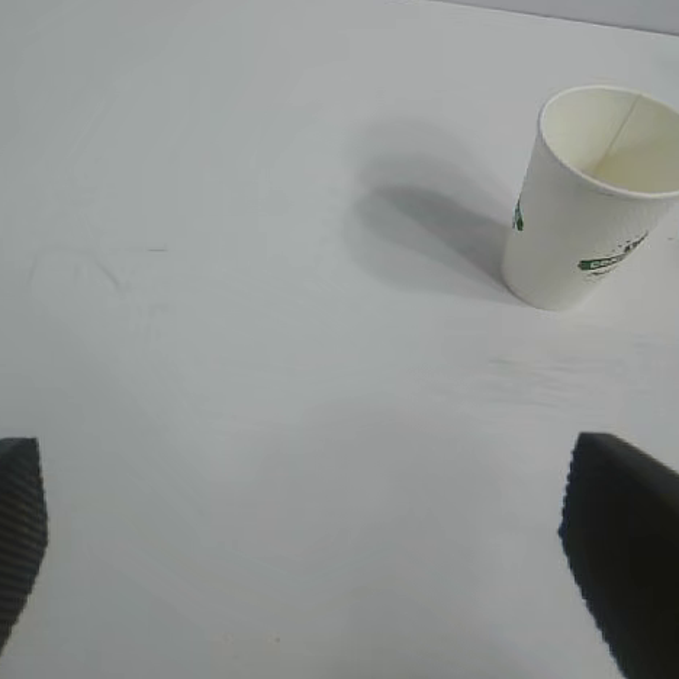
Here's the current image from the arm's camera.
<question>The cup would fall on which page of a book spread, left or right, if the image is printed mirrored?</question>
<answer>left</answer>
<question>The cup should sit in the middle of the final image. Trimming is not allowed, only adding canvas: which side, left or right?</question>
<answer>right</answer>
